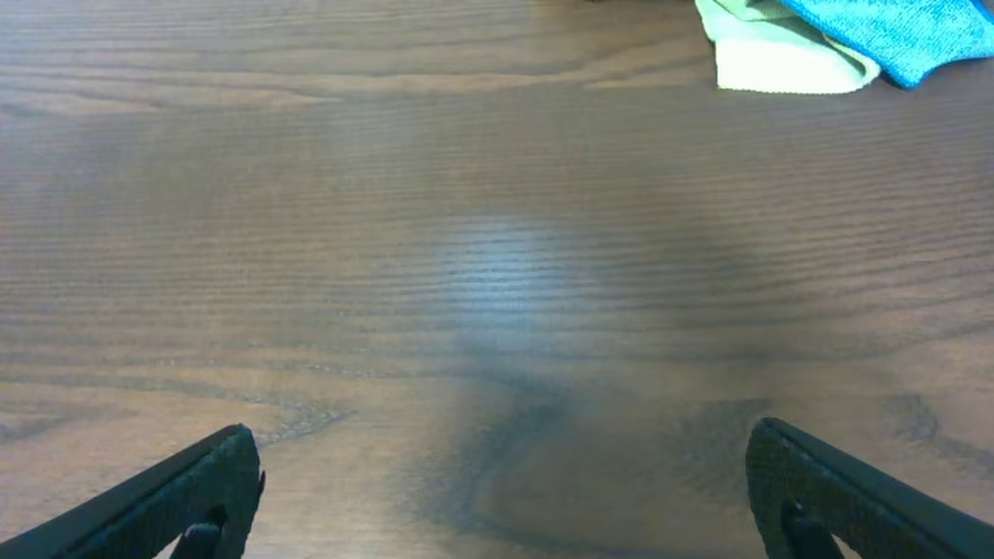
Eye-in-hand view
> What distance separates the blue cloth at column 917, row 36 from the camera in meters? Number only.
0.251
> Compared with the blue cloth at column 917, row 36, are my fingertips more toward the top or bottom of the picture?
bottom
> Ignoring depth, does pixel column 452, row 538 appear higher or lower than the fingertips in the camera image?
lower
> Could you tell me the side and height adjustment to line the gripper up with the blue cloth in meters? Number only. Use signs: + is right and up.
0.212, 0.077
